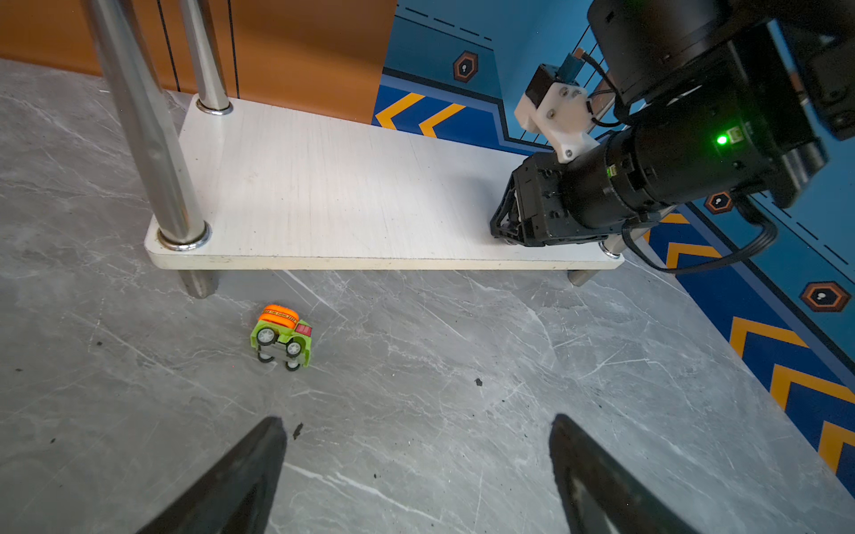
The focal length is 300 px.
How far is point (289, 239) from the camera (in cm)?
24.0
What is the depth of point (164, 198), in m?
0.179
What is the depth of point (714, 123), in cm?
15.3
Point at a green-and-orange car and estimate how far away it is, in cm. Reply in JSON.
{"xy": [280, 336], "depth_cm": 23.1}
